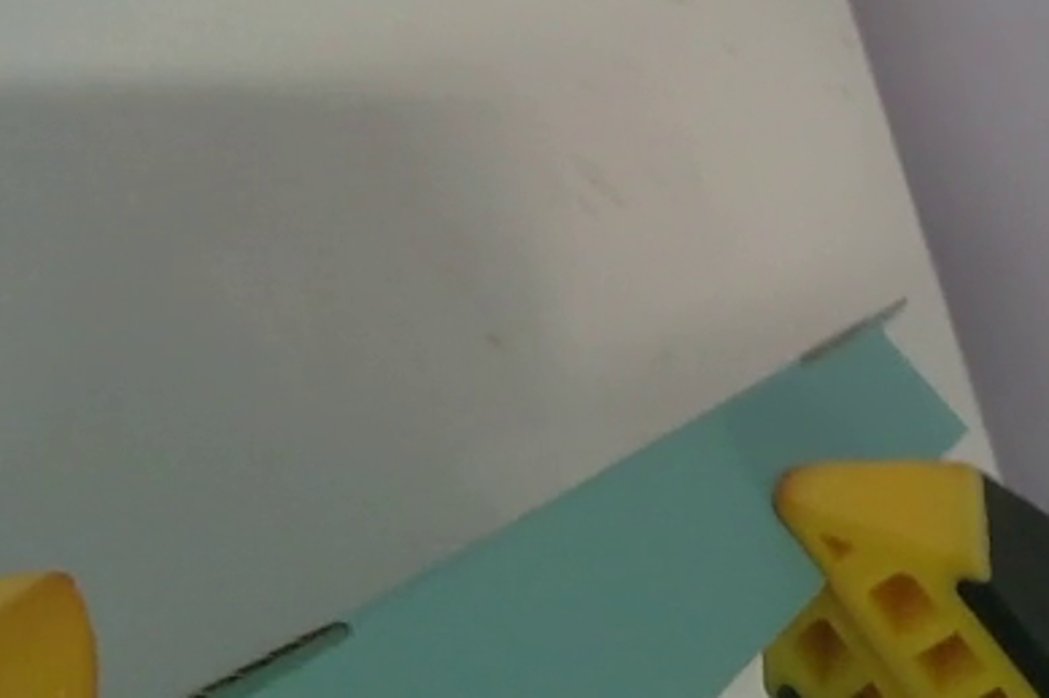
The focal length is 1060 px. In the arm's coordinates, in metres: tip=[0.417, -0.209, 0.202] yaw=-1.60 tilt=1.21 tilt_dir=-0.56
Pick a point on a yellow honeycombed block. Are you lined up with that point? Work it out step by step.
Yellow honeycombed block: at (902, 640)
Where the gripper would land if it went straight down: (308, 655)
Offset right in the picture ≈ 0.083 m
Offset up in the picture ≈ 0.007 m
Picture right, in the arm's axes = (cos(yaw), sin(yaw)) = (cos(-1.60), sin(-1.60)) = (-0.029, -1.000)
Picture up, in the arm's axes = (-sin(yaw), cos(yaw)) = (1.000, -0.029)
Move = offset right × picture right + offset up × picture up = 0.083 × (-0.029, -1.000) + 0.007 × (1.000, -0.029) = (0.005, -0.083) m
Goal = tip + move = (0.417, -0.209) + (0.005, -0.083) = (0.422, -0.292) m
Distance to move = √(0.005² + (-0.083)²) = 0.083 m
Lined up (within 0.02 m)? 0.083 ≥ 0.02, so no
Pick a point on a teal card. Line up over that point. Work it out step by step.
Teal card: at (497, 667)
Where the gripper would land if it went straight down: (308, 655)
Offset right in the picture ≈ 0.025 m
Offset up in the picture ≈ 0.001 m
Picture right, in the arm's axes = (cos(yaw), sin(yaw)) = (cos(-1.60), sin(-1.60)) = (-0.029, -1.000)
Picture up, in the arm's axes = (-sin(yaw), cos(yaw)) = (1.000, -0.029)
Move = offset right × picture right + offset up × picture up = 0.025 × (-0.029, -1.000) + 0.001 × (1.000, -0.029) = (0.000, -0.025) m
Goal = tip + move = (0.417, -0.209) + (0.000, -0.025) = (0.417, -0.234) m
Distance to move = √(0.000² + (-0.025)²) = 0.025 m
Already lined up (within 0.02 m)? 0.025 ≥ 0.02, so no
